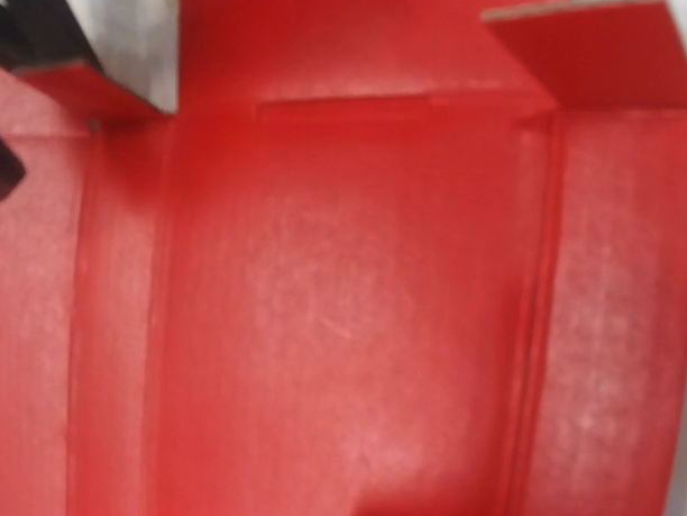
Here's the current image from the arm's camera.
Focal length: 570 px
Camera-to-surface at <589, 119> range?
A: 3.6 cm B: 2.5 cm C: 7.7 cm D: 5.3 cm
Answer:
C
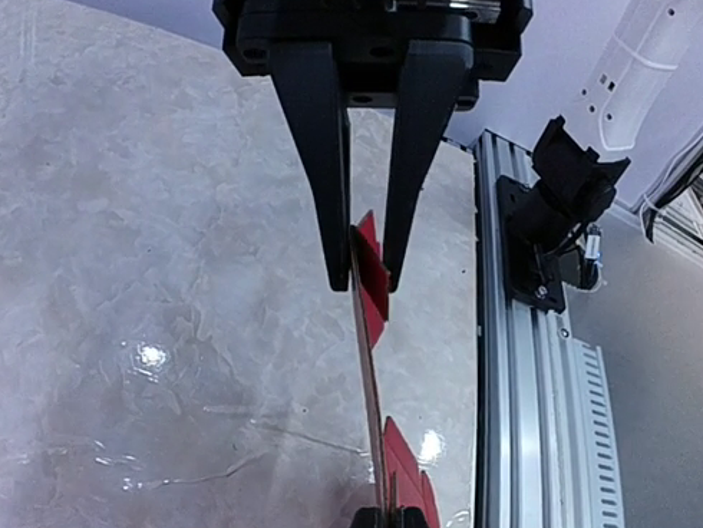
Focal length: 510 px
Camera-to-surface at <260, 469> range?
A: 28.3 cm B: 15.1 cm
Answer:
A
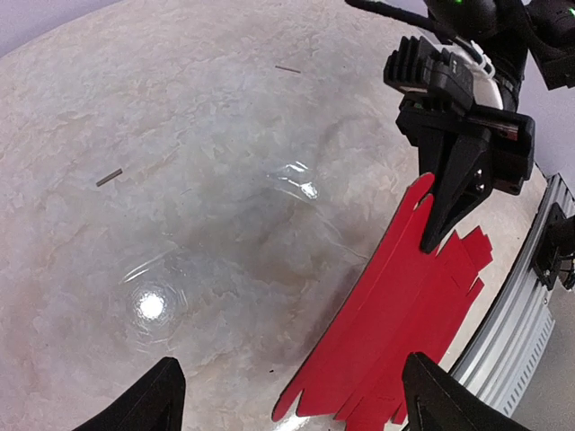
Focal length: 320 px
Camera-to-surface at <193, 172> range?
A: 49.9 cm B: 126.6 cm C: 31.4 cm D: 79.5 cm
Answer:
C
